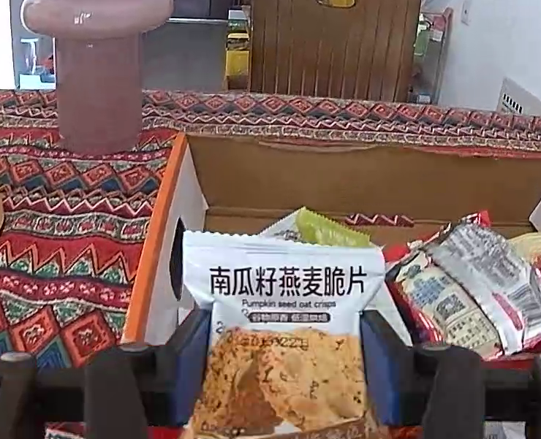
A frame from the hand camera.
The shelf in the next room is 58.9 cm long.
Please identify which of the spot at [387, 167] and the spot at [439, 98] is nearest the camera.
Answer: spot at [387, 167]
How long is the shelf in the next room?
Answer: The shelf in the next room is 58.9 cm long.
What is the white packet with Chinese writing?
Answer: It is a packet of pumpkin seed oat crisps.
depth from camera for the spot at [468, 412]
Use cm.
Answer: 7.8
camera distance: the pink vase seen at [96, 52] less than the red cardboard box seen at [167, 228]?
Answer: Nope
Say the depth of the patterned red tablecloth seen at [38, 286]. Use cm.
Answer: 34.6
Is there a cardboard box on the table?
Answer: Yes, there is.
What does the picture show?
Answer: A gripper holds a packet of snacks in front of an open cardboard box with other packets in it, on a table with a patterned cloth.
